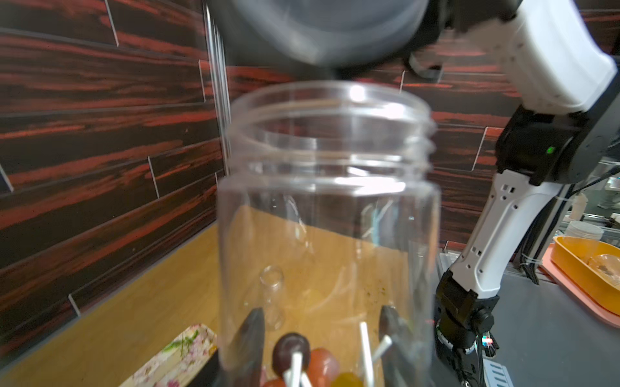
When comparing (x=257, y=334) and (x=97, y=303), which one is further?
(x=97, y=303)

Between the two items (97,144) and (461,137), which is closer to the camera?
(97,144)

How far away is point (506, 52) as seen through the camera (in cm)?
20.4

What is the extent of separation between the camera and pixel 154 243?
1.985ft

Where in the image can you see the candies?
(291,350)

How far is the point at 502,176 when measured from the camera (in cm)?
31.7

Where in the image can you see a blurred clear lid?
(319, 29)

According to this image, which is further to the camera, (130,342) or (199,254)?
(199,254)

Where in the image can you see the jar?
(329, 201)

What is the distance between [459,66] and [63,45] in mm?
817

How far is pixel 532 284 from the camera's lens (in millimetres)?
590

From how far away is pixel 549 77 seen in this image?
21.3 cm

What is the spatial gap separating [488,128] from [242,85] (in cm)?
72.6

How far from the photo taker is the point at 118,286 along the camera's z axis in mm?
527

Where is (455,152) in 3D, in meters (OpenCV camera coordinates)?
(0.382, -0.114, 0.602)

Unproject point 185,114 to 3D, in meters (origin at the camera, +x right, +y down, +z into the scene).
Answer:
(-0.390, -0.226, 0.636)

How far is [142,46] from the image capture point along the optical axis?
50.5 centimetres

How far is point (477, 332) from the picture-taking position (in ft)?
1.274

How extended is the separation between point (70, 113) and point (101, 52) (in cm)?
13.2
